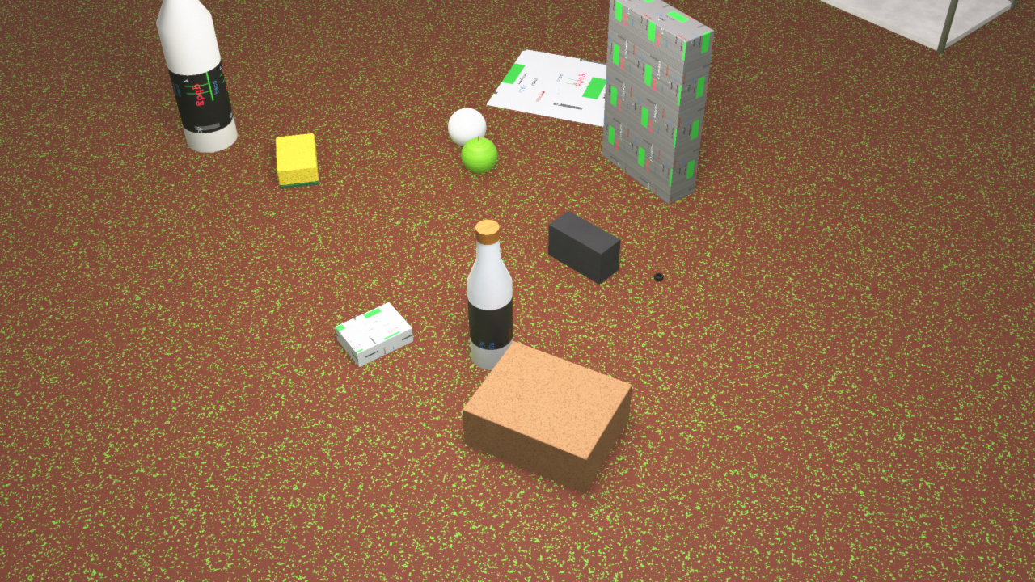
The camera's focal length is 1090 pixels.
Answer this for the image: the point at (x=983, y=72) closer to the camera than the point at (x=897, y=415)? no
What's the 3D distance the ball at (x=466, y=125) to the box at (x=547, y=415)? 2.2 feet
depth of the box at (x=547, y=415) 4.5 feet from the camera.
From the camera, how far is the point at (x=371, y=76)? I'd say 6.8 feet.
